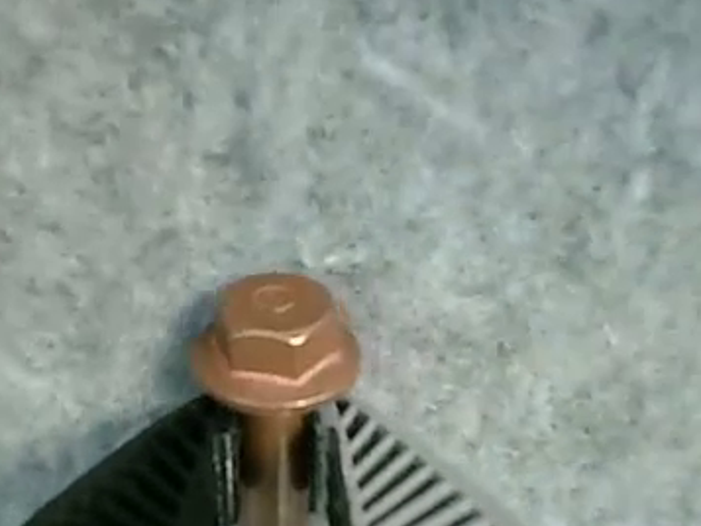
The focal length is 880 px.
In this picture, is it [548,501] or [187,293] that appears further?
[548,501]

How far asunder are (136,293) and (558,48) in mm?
59

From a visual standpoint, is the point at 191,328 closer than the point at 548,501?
Yes

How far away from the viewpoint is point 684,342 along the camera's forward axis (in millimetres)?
125

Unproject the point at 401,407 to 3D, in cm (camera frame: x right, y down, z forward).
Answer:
(0.7, 2.0, 12.4)

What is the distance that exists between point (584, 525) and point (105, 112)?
0.094 meters

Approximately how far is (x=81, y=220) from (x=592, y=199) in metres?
0.063

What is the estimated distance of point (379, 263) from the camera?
4.47 inches

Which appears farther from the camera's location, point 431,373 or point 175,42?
point 431,373

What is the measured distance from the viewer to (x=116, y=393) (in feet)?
0.386

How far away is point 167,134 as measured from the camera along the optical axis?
10.2 centimetres

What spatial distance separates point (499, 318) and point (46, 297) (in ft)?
0.194

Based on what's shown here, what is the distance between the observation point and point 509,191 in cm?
11.1

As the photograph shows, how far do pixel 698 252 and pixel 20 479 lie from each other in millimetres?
97

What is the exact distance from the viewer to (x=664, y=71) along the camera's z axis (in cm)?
10.7

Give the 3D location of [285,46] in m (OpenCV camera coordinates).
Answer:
(-0.007, -0.024, 0.100)

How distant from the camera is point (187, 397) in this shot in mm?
118

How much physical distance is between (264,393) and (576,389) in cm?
4.7

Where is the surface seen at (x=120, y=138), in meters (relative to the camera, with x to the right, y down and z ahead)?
(-0.027, -0.014, 0.102)

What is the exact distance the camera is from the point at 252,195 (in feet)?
0.352

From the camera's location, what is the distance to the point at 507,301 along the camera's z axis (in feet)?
0.389
